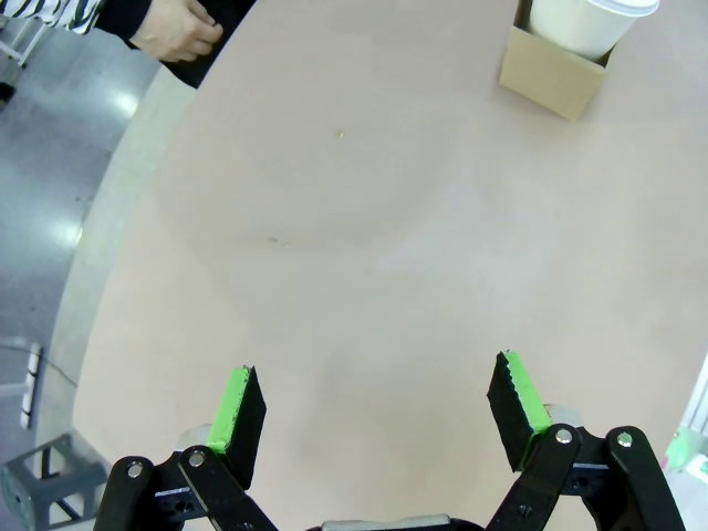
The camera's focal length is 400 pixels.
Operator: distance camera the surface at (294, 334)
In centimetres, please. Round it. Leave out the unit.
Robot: 35
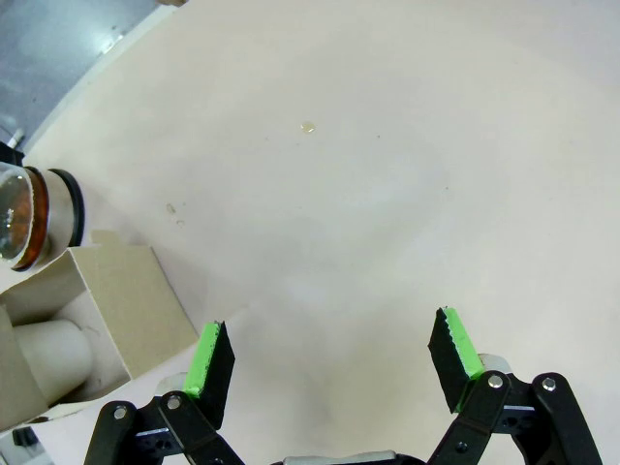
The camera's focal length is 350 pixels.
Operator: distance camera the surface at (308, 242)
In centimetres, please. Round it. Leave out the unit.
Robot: 24
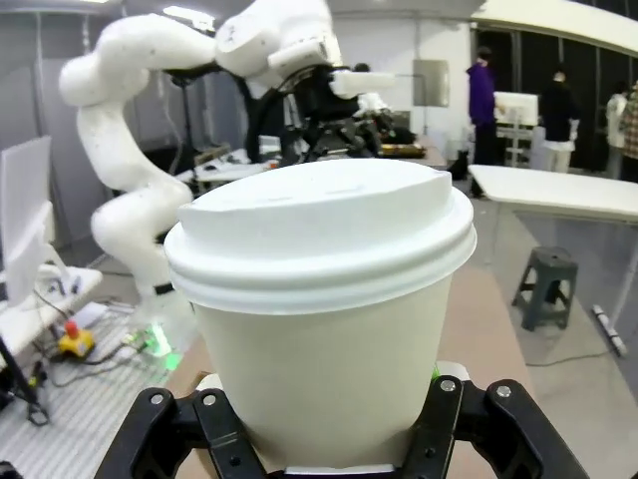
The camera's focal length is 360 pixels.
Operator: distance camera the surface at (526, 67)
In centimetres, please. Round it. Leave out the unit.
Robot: 500
